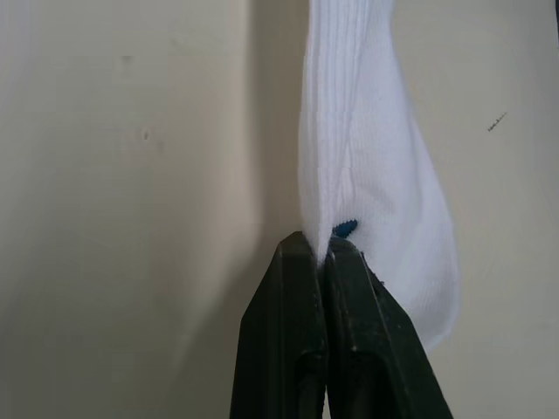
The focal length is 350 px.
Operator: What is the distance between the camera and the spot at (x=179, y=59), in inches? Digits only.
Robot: 4.5
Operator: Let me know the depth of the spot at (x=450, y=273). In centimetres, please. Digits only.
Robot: 10.8
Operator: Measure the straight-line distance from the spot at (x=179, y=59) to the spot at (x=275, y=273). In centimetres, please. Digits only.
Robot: 8.2
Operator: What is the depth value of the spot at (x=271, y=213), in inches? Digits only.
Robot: 4.2
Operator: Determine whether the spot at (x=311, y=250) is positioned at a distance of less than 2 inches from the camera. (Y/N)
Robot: N
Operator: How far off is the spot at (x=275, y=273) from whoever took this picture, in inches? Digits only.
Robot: 2.8
